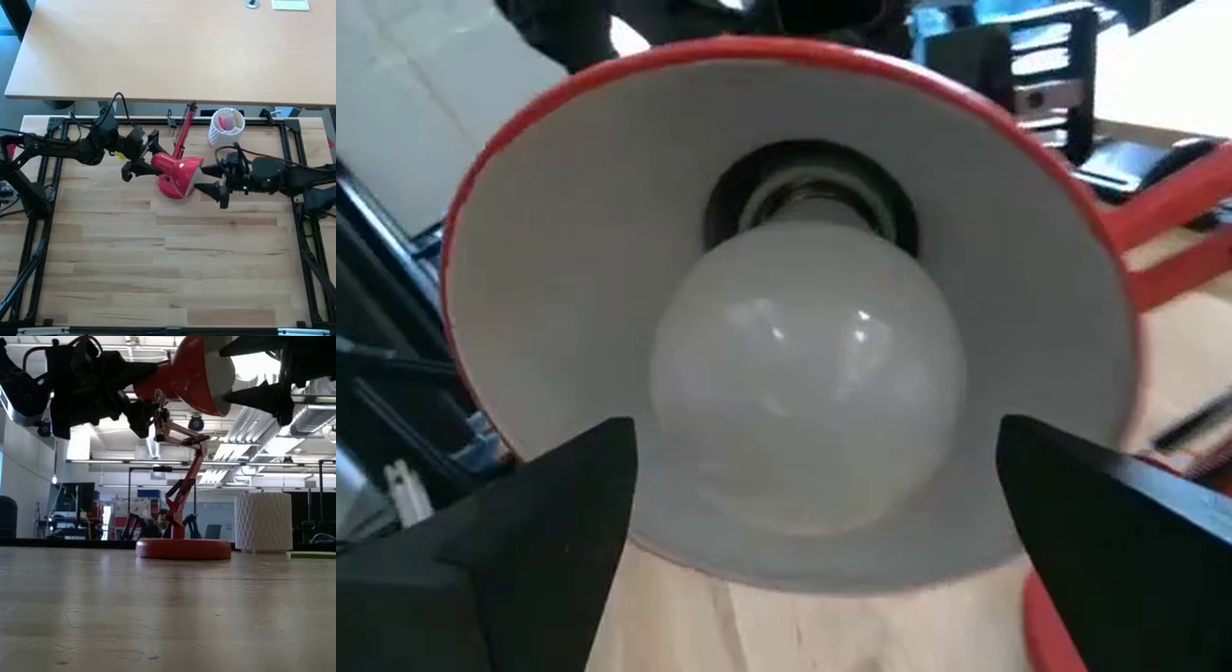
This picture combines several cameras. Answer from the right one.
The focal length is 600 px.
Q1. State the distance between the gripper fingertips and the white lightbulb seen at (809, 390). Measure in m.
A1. 0.014 m

